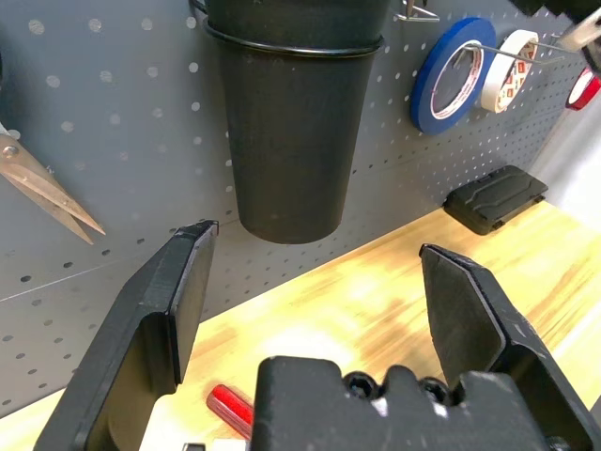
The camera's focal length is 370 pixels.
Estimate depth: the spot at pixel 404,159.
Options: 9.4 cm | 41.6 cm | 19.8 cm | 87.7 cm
41.6 cm
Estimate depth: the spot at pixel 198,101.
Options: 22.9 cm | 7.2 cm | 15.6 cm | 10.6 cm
22.9 cm
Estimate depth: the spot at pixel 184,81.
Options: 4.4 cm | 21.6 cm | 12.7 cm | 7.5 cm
21.6 cm
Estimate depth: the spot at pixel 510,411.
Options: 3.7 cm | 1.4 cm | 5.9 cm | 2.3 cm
5.9 cm
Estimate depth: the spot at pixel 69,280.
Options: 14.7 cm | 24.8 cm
24.8 cm
